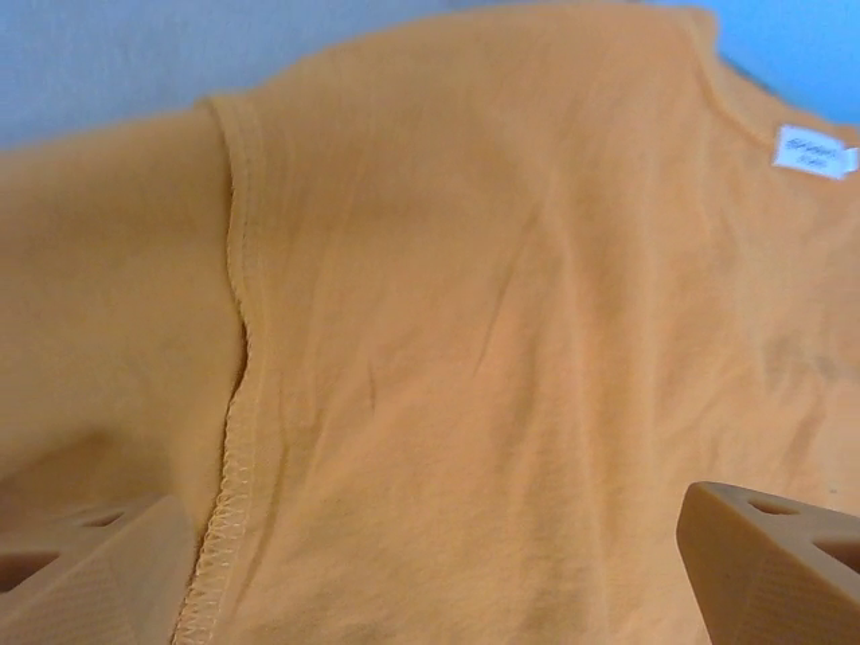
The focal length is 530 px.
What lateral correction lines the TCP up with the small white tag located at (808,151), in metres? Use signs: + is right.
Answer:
+0.174
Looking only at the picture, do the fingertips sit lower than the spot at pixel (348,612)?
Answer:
no
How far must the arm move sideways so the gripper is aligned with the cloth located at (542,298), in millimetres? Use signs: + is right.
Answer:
+36
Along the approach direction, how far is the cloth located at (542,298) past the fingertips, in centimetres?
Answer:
8.4
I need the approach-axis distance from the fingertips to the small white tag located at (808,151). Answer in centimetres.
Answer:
18.0
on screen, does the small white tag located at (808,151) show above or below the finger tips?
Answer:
above
